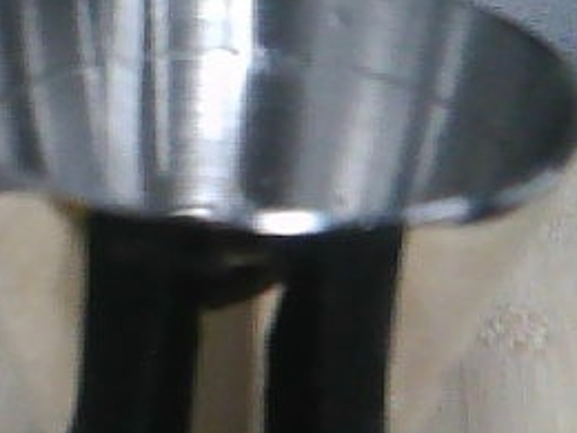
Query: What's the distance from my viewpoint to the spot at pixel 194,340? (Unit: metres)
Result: 0.059 metres.
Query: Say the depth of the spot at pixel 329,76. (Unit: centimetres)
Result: 9.4 centimetres.
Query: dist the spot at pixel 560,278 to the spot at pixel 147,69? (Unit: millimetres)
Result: 186 millimetres.
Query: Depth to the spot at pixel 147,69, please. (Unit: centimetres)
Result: 9.3 centimetres.
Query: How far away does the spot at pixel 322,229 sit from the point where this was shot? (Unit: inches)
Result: 2.1 inches.
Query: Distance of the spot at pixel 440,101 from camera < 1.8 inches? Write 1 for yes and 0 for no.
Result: 0
